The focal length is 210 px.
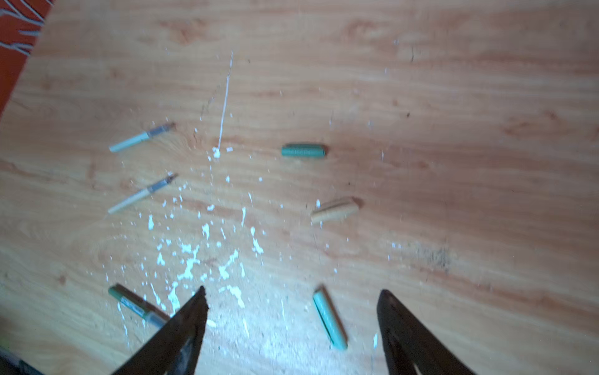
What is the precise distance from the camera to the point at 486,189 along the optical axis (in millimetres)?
231

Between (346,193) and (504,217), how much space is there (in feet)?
0.534

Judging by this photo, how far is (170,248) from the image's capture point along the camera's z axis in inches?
11.87

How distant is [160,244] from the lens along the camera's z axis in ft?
1.005

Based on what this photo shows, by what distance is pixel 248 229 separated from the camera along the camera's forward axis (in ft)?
0.924

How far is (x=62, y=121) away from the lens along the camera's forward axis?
0.416 meters

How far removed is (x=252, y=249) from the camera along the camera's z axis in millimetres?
275

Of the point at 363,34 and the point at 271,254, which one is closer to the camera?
the point at 271,254

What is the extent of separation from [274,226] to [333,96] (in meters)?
0.188

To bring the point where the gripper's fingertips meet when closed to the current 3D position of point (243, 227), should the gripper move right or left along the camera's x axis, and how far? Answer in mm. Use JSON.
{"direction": "left", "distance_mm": 66}

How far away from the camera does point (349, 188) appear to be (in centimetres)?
26.3

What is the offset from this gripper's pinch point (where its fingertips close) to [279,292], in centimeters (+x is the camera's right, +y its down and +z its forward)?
(-1.5, 7.6, 16.2)

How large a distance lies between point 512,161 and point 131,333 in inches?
20.23

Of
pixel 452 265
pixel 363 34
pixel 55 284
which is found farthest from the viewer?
pixel 55 284

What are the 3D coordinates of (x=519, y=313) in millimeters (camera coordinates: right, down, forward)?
(219, 120, 203)

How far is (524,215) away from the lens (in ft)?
0.716

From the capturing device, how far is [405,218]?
24.2cm

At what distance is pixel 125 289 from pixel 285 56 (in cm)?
40.2

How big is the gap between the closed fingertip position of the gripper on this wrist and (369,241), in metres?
0.177

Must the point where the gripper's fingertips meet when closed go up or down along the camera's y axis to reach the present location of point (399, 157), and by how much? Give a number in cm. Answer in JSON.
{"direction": "up", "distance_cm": 7.8}

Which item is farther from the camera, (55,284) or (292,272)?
(55,284)

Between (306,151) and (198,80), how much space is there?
0.232 meters

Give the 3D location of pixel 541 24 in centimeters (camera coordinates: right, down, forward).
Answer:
(30.2, -17.8, 25.5)

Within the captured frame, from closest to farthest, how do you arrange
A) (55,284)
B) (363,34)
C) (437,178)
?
(437,178) → (363,34) → (55,284)

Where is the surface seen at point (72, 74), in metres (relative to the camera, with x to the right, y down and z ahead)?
(-0.464, -0.211, 0.441)

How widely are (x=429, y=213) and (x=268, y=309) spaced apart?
21.6 cm
